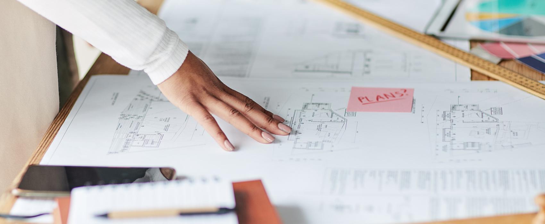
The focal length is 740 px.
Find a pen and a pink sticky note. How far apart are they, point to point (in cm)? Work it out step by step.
Pen: pixel (166, 212), depth ≈ 68.6 cm
Pink sticky note: pixel (380, 99), depth ≈ 90.2 cm
Offset across the image ≈ 25.6 cm
Depth offset = 90.2 − 68.6 = 21.6 cm
Distance = √(offset across the image² + depth offset²) = √(25.6² + 21.6²) = 33.5 cm
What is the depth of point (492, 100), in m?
0.885
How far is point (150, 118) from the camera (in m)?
0.893
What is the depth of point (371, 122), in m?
0.859
